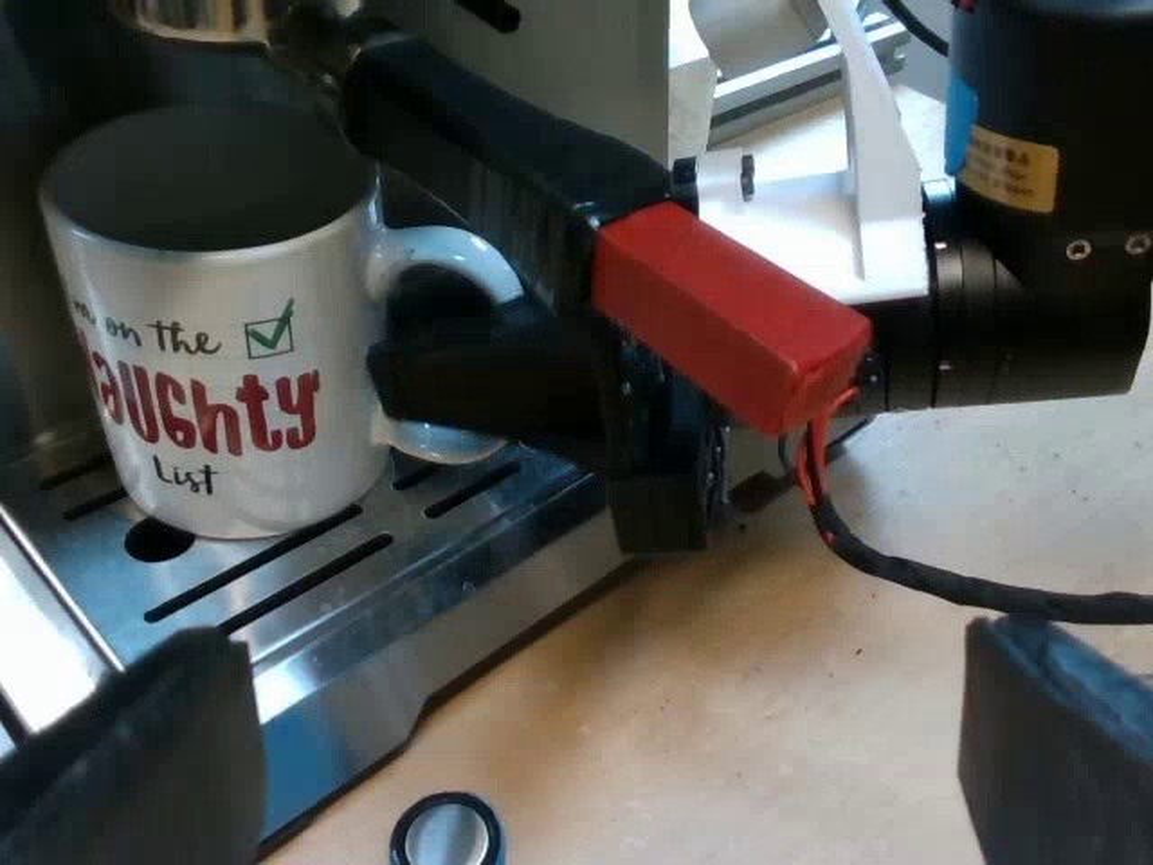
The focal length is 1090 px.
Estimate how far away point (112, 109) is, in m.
0.289
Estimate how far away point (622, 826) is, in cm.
31.9
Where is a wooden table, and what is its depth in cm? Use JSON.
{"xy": [757, 703], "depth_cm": 35.3}
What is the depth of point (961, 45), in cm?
25.0
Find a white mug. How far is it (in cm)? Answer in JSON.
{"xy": [208, 343], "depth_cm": 26.1}
